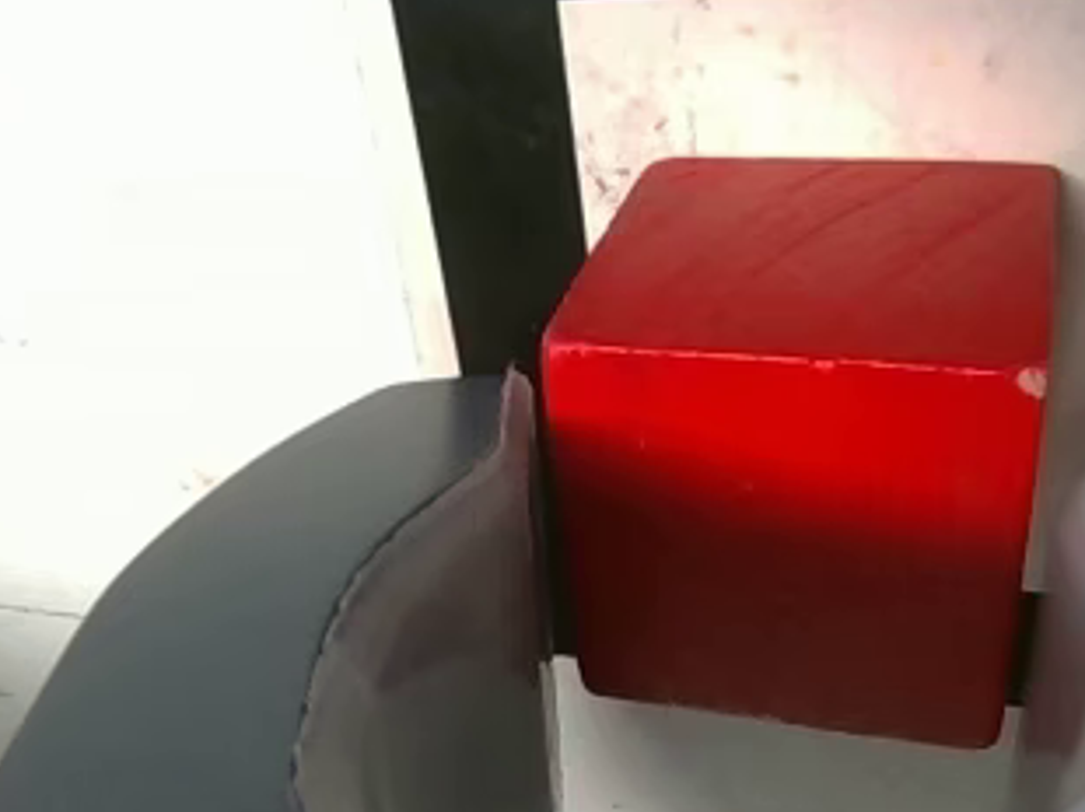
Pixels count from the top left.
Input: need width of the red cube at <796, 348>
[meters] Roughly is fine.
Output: The true width of the red cube at <796, 348> is 0.04 m.
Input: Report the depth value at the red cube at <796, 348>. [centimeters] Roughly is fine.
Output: The z-distance from the camera to the red cube at <796, 348> is 11 cm.
